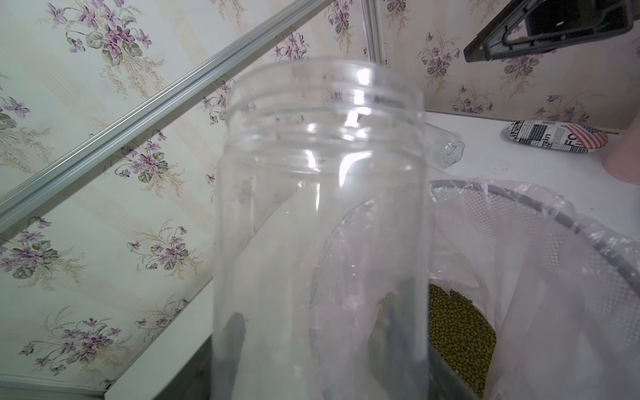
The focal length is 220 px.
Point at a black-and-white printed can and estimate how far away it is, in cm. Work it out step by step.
Pixel: (554, 135)
Edge pixels: (553, 150), (557, 122)
Size in pixels = √((557 - 553)² + (150 - 122)²) = 28 px
Actual size ≈ 6.1 cm
Distance from the camera = focal length · actual size / size in pixels = 220 · 6.1 / 28 = 47.9 cm
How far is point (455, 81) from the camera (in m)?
0.726
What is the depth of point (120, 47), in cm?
39.0
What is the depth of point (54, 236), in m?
0.393
